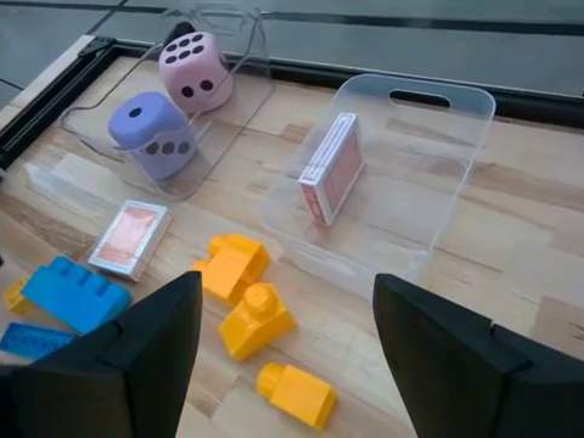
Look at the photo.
**If the arm swaps the places of the purple die @ (151,127) and the card deck @ (331,172), which way does the purple die @ (151,127) travel in the image, left or right?
A) left B) right**
B

**Which direction, right or left, is a sideways-moving arm going if it passes over the purple die @ (151,127) before the card deck @ (331,172)?
A) left B) right**
B

